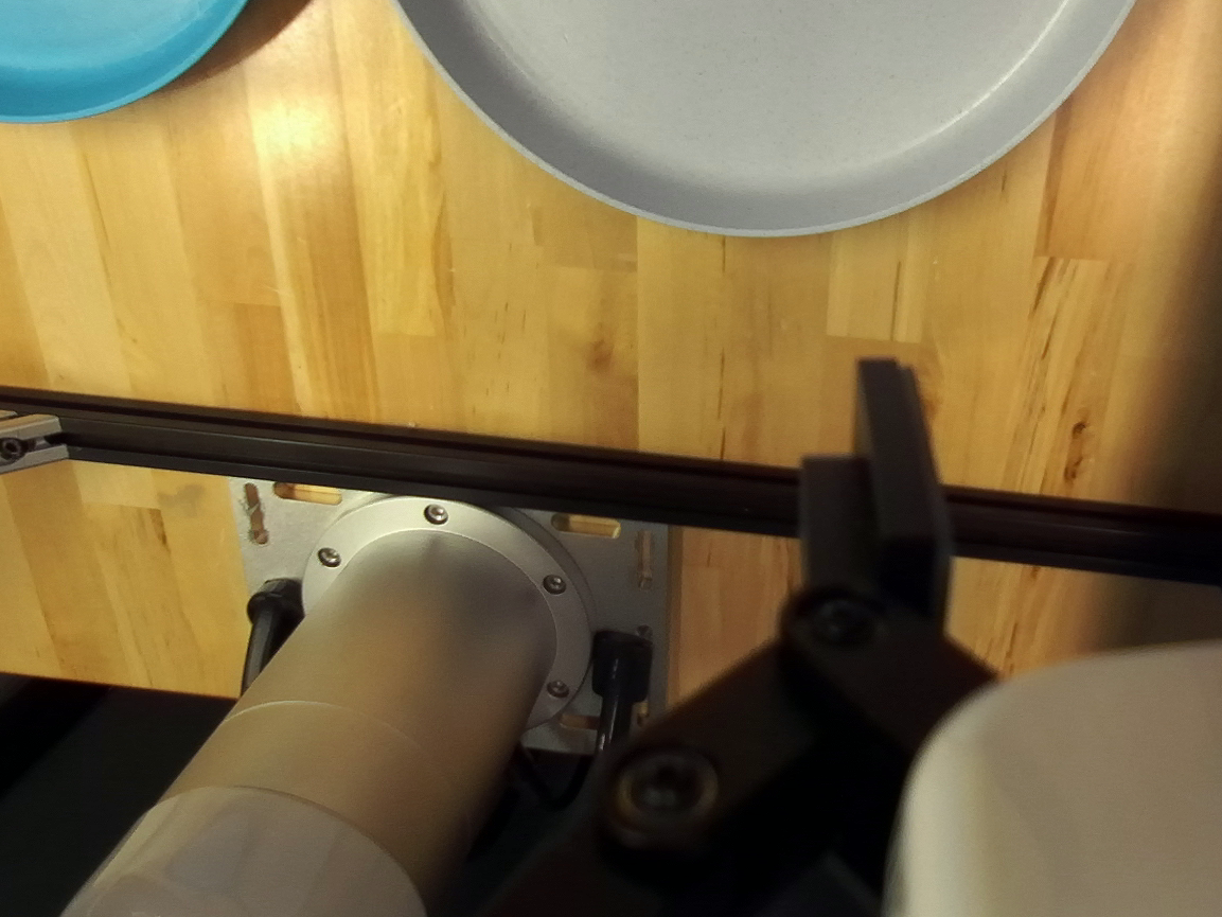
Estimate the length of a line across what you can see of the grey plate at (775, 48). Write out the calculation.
Real size ≈ 21.5 cm
Opposite edges: (423, 45), (1108, 45)
Apparent size = 1108 − 423 = 685 px
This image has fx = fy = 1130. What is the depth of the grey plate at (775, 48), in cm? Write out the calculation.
Depth = focal length × real size ÷ apparent size = 1130 × 21.5 ÷ 685 = 35.5 cm
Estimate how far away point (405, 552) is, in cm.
43.9
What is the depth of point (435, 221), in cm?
41.4
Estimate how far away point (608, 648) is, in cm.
48.9
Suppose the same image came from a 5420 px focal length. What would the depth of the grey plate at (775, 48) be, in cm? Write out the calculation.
Depth = focal length × real size ÷ apparent size = 5420 × 21.5 ÷ 685 = 170.1 cm
